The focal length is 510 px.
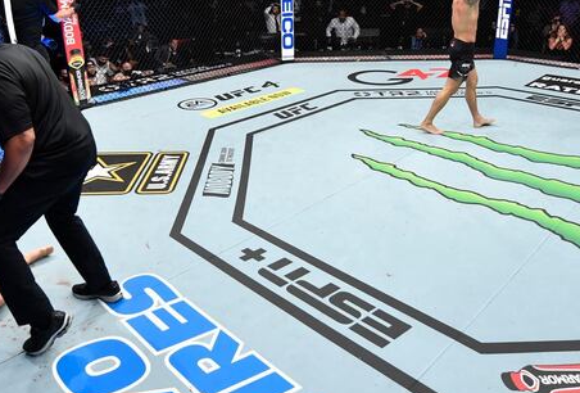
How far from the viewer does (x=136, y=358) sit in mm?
2099

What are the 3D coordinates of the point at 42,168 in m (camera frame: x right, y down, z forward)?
(-0.95, -0.10, 1.86)

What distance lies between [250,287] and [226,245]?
41 cm

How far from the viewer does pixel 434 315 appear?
2.47 m

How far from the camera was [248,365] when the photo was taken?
6.92ft

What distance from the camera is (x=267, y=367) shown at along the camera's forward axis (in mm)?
2107

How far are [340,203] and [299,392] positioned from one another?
5.27 ft

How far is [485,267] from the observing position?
284 centimetres

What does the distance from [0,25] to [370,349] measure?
4.06 m

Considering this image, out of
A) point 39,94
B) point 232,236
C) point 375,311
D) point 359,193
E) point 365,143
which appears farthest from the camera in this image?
point 365,143

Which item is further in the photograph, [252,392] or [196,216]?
[196,216]

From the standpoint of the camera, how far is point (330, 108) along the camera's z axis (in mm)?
5366

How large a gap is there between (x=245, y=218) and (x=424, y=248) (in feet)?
3.38

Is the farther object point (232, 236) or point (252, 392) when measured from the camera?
point (232, 236)

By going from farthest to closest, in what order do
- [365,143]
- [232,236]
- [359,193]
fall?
[365,143]
[359,193]
[232,236]

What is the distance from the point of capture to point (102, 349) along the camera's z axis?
84.1 inches

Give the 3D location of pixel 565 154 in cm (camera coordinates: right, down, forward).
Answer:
(206, -33, 427)

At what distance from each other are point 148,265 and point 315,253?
910mm

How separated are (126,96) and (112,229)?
3160 millimetres

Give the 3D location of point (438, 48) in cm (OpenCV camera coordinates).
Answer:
(239, -246, 880)

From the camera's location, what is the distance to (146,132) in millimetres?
4698

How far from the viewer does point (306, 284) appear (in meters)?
2.63

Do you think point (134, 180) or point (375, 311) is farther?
point (134, 180)
